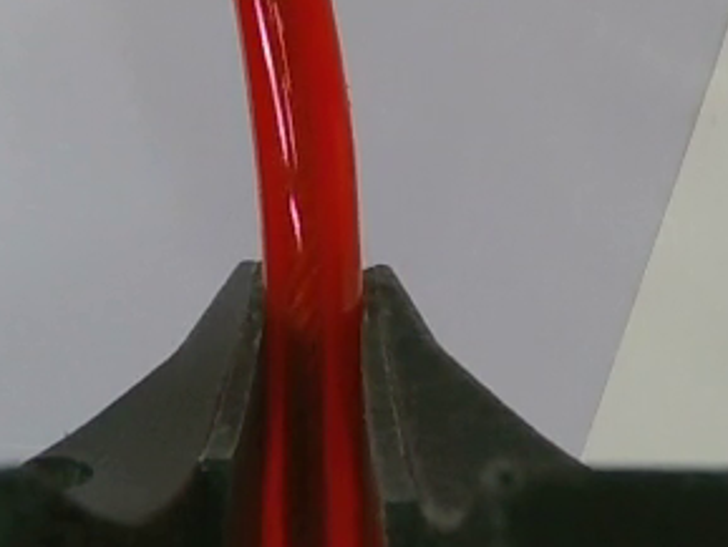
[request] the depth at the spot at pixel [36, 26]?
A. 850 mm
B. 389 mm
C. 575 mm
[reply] C. 575 mm
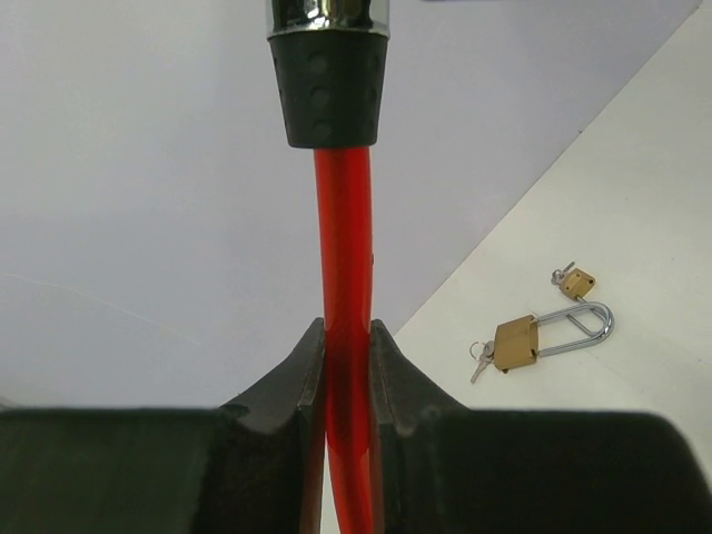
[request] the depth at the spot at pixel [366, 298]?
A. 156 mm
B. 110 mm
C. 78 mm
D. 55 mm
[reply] B. 110 mm
